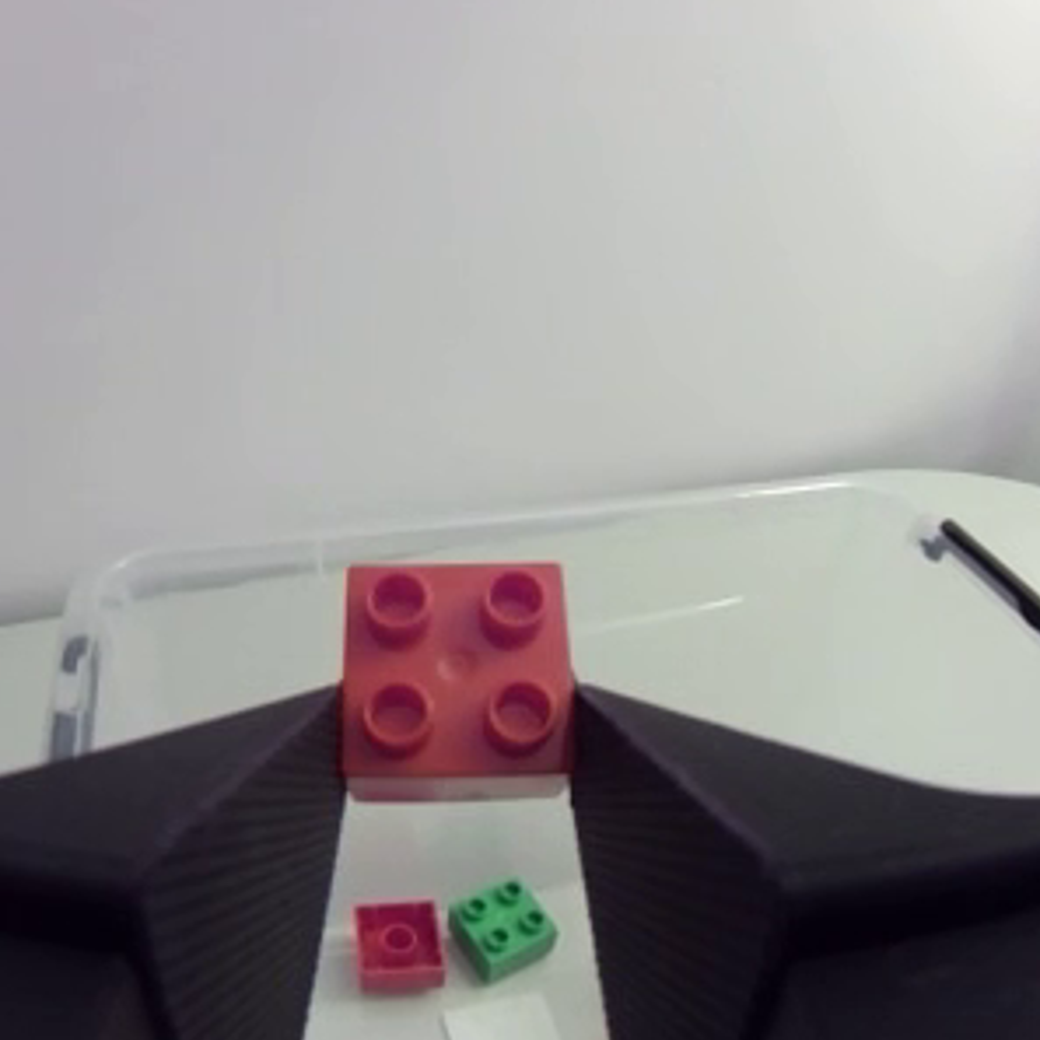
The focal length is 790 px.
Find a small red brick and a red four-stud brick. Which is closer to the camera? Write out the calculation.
Small red brick: at (404, 940), depth ≈ 26.7 cm
Red four-stud brick: at (460, 674), depth ≈ 10.3 cm
Depths: 10.3 < 26.7
Closer: red four-stud brick
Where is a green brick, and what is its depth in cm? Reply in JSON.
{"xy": [505, 926], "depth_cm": 27.1}
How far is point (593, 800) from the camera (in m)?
0.089
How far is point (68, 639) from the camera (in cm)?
17.9
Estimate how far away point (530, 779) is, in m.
0.097
